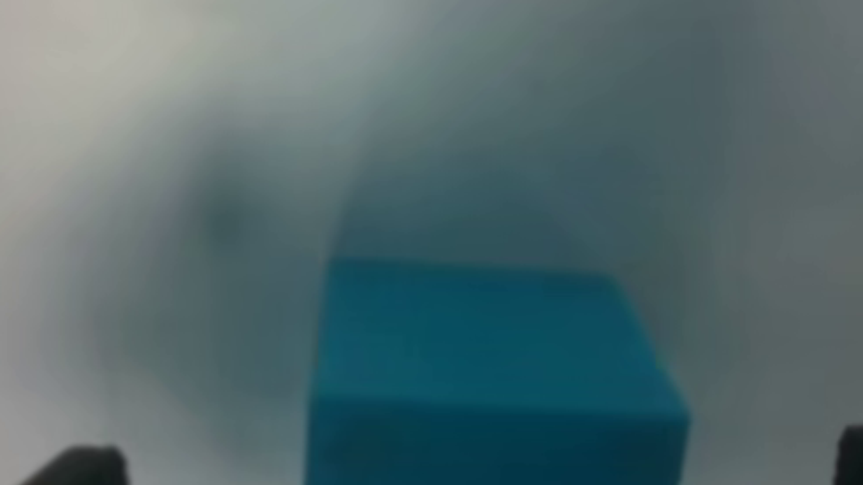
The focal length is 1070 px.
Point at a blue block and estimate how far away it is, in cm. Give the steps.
Pixel: (498, 422)
Edges: (309, 454), (679, 474)
Span in the image = √((679 - 309)² + (474 - 454)²) = 371 px
True span ≈ 4.0 cm
Distance from the camera = focal length × true span / span in the image = 1070 × 4.0 / 371 = 11.5 cm
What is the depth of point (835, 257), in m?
0.152
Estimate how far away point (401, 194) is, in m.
0.147
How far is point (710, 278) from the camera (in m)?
0.152
